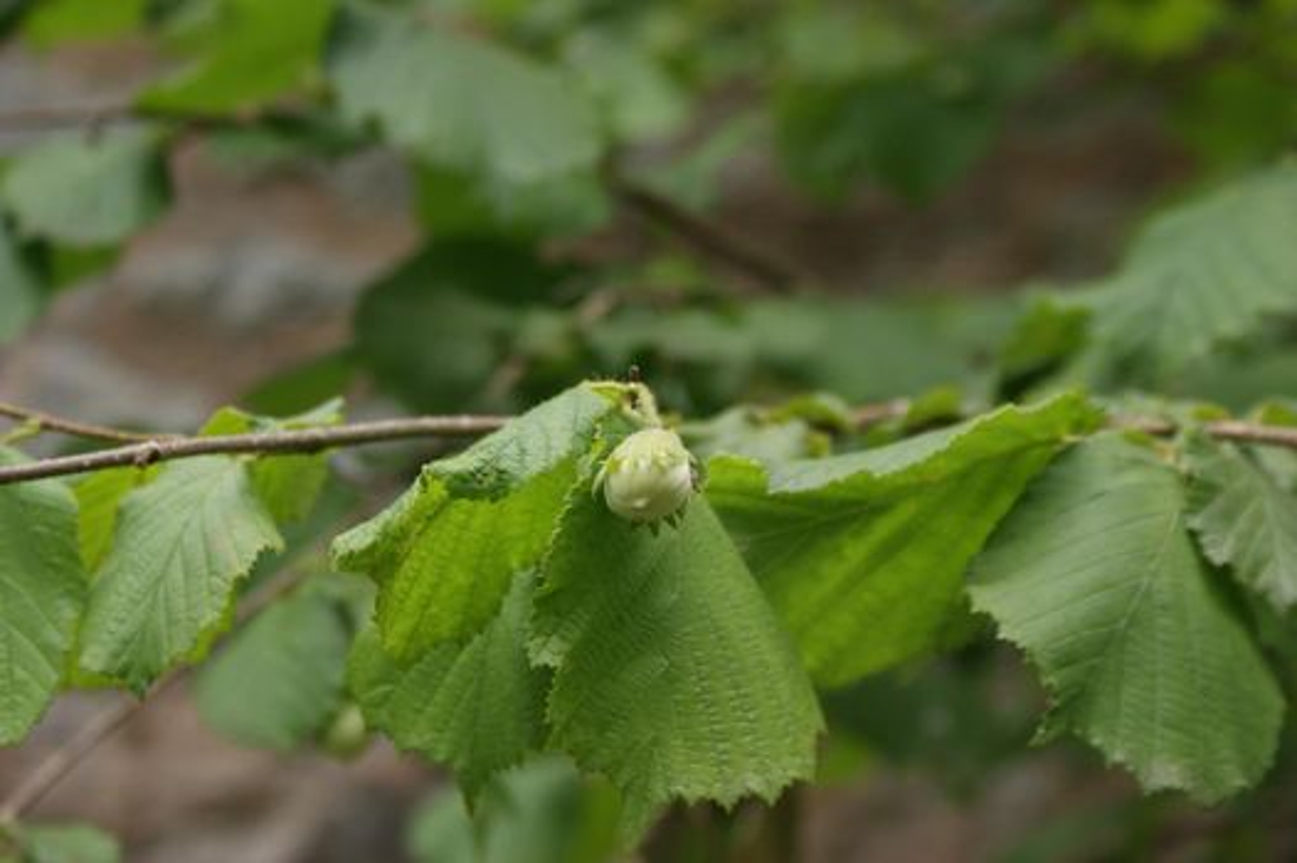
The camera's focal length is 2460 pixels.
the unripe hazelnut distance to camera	380 mm
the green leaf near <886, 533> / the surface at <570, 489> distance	80 mm
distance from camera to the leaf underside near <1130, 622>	423 mm
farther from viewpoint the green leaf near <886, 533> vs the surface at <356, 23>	The surface at <356, 23>
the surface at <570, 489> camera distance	392 mm
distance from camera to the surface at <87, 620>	415 mm
